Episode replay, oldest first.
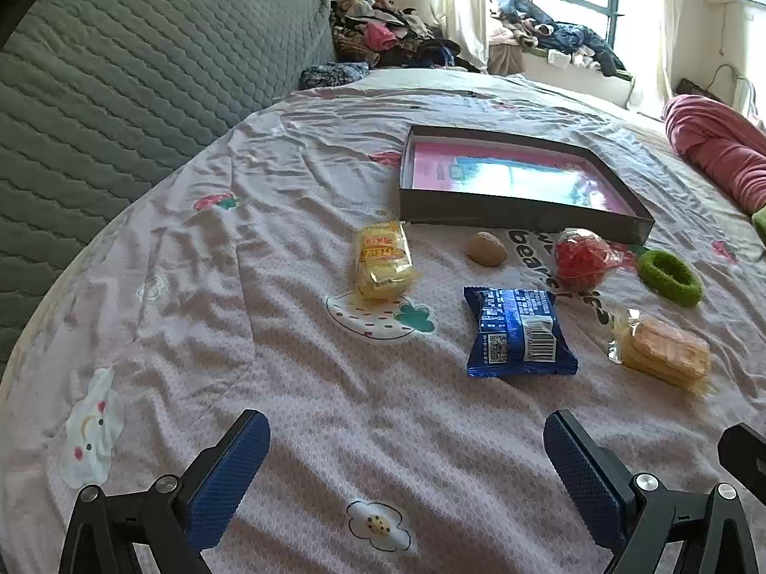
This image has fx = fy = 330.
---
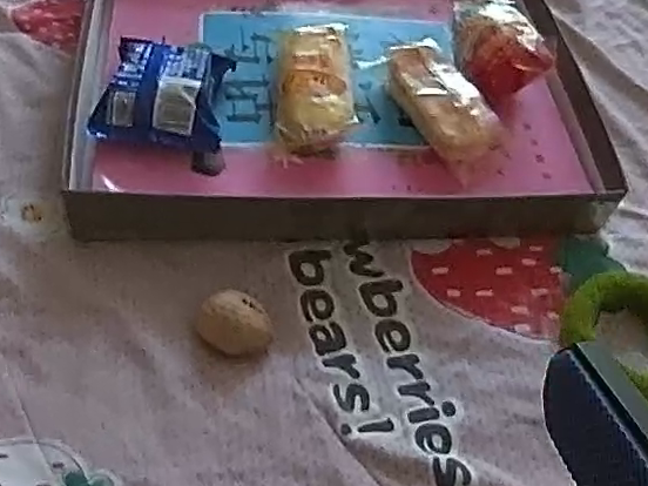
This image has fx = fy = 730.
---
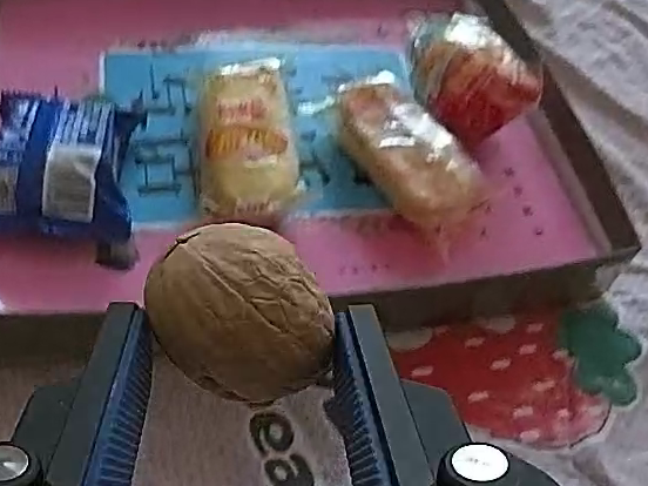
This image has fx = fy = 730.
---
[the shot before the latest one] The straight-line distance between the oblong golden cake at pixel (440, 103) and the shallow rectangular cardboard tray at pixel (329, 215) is 0.10 m.
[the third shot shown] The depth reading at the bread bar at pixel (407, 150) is 0.32 m.
